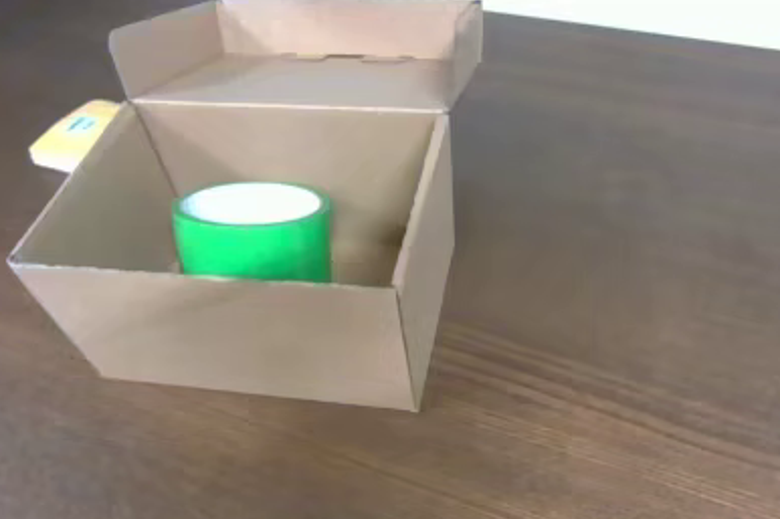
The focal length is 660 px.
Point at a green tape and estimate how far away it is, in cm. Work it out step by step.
Pixel: (251, 227)
Opposite edges: (174, 232), (328, 232)
Apparent span = 328 - 174 = 154 px
Actual span: about 8.1 cm
Depth = focal length * actual span / apparent span = 660 * 8.1 / 154 = 34.7 cm
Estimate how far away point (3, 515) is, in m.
0.339
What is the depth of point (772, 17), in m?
0.556
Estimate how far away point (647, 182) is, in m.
0.468
